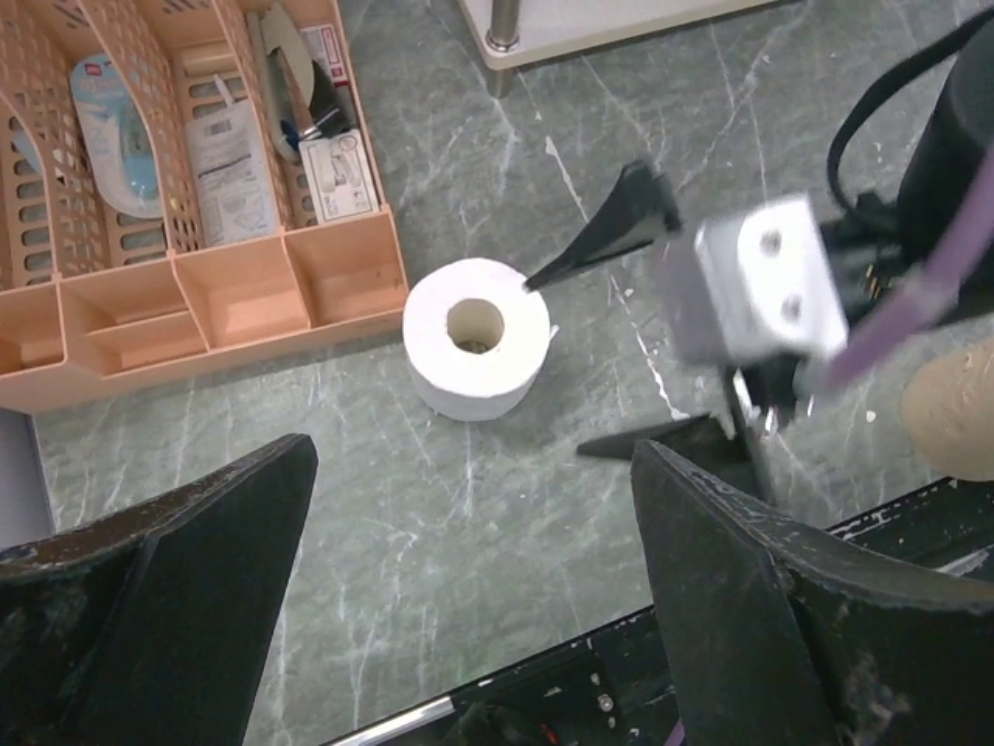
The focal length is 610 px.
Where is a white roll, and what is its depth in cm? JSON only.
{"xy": [474, 327], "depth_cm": 46.0}
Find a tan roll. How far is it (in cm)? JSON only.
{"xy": [951, 395], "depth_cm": 49.2}
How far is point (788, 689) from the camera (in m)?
0.07
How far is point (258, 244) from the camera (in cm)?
45.4
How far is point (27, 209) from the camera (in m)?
0.53
